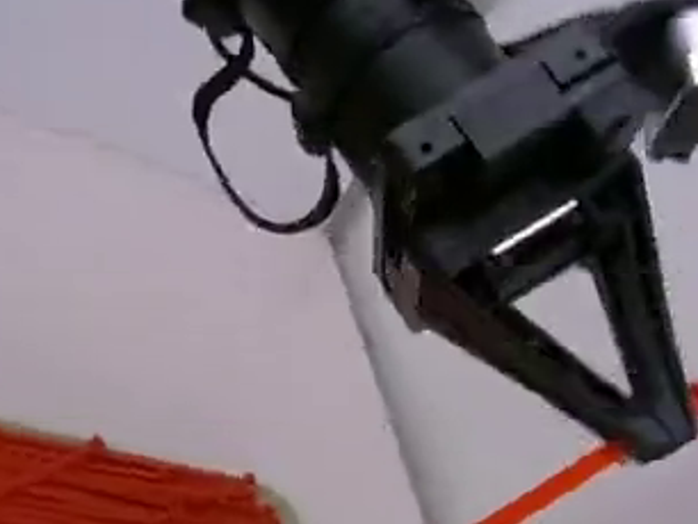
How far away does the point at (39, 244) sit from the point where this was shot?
Somewhere near 69.4 centimetres.
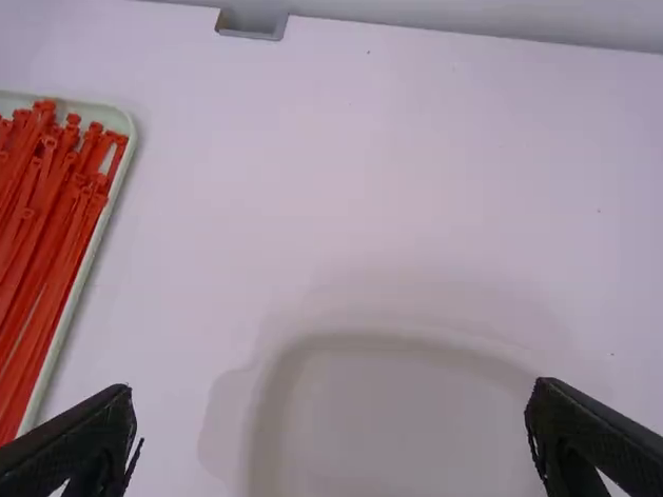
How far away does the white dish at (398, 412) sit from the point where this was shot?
Somewhere near 26.8 centimetres.
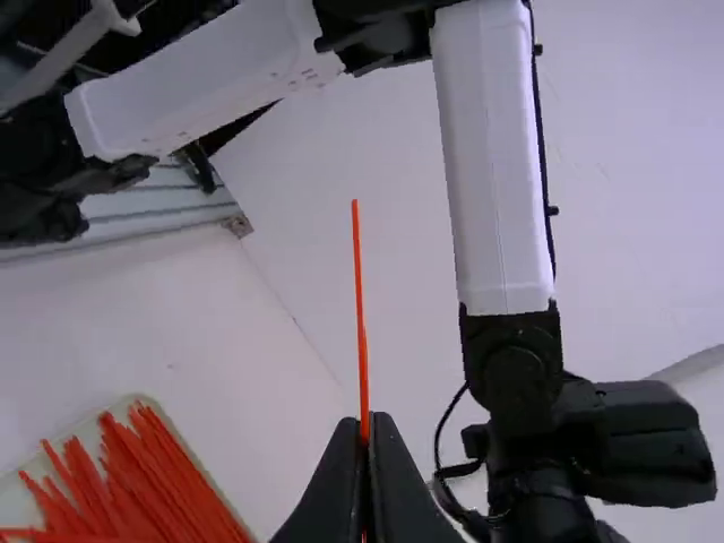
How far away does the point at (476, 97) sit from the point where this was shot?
Somewhere near 24.9 centimetres.
